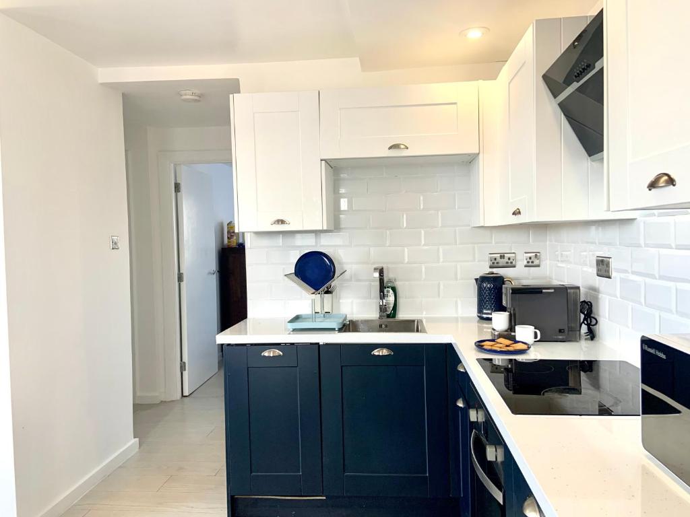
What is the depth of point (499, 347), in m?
2.023
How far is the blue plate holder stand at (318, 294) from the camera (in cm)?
284.8
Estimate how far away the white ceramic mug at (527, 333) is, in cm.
212.5
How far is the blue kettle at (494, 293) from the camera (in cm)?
277.9
